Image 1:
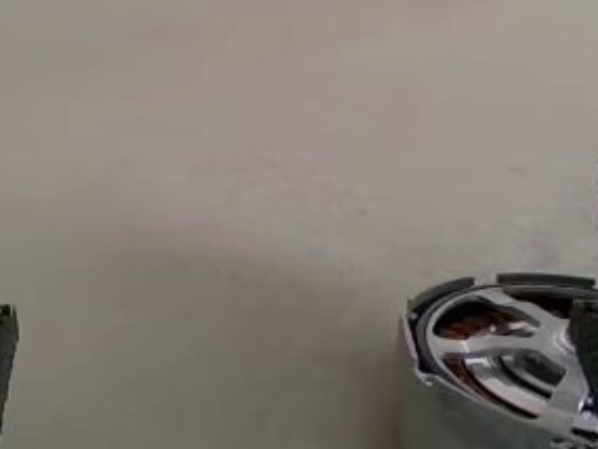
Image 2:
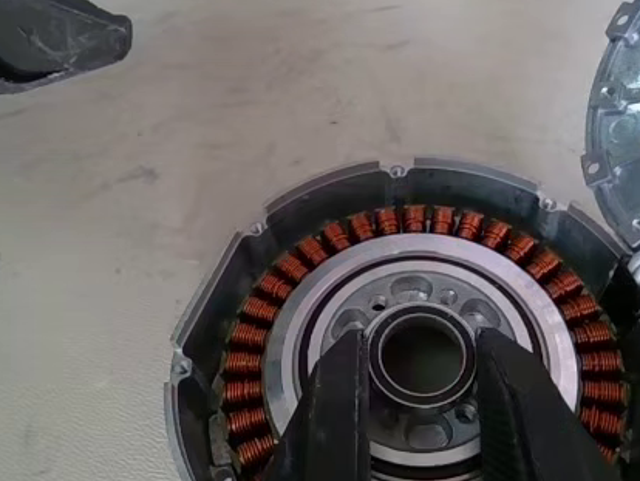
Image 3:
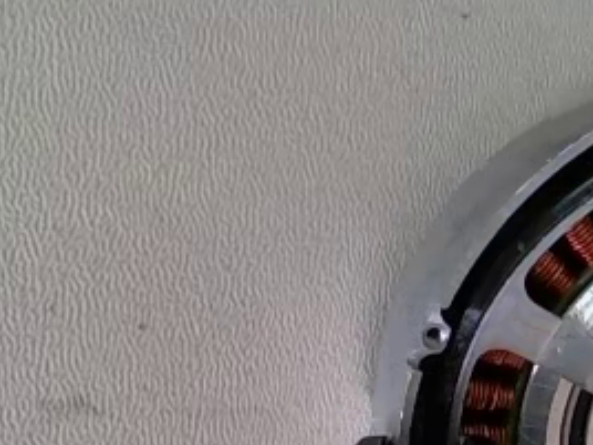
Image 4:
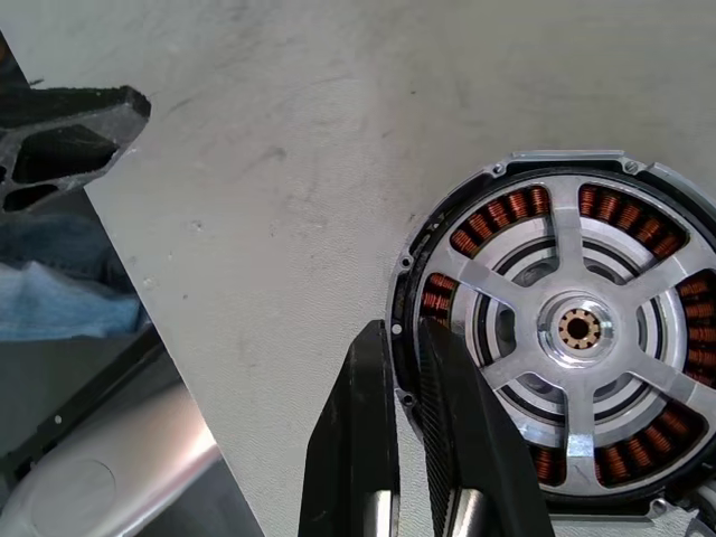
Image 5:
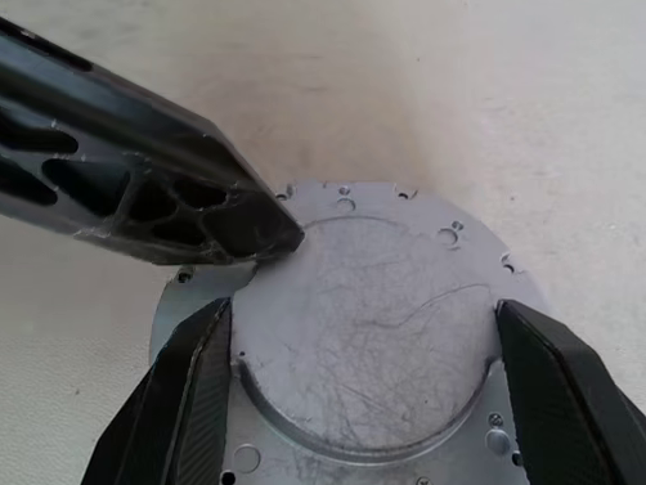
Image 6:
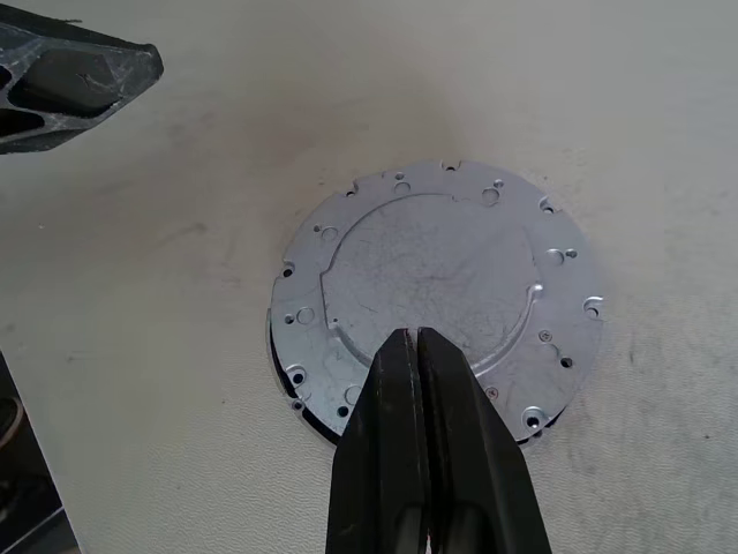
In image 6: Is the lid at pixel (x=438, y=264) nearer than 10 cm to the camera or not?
no
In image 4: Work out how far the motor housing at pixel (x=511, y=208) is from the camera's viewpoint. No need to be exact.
about 10 cm
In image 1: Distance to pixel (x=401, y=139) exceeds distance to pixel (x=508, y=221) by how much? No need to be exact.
about 5 cm
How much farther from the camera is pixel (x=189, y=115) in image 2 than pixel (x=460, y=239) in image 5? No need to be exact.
7 cm
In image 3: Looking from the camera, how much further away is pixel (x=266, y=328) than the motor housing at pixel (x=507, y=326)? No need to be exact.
about 3 cm
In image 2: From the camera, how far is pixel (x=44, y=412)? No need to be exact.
about 13 cm
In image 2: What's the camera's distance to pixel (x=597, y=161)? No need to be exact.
about 12 cm
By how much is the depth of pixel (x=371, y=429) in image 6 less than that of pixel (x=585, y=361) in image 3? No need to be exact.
3 cm
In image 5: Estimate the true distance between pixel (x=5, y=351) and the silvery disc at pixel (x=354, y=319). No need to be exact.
about 9 cm
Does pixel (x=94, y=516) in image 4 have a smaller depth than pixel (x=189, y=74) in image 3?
no
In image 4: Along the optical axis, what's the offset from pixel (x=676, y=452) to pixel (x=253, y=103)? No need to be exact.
about 9 cm
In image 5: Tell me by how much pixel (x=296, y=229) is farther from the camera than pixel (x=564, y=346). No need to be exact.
about 2 cm
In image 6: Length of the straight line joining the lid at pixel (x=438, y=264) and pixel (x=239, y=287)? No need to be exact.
about 9 cm
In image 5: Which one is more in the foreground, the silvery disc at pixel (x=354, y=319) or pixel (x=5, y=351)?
the silvery disc at pixel (x=354, y=319)
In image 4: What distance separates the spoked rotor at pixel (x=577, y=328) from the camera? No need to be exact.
about 9 cm
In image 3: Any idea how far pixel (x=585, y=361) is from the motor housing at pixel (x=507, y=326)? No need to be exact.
about 1 cm
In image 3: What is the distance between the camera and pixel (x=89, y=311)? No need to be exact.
about 13 cm
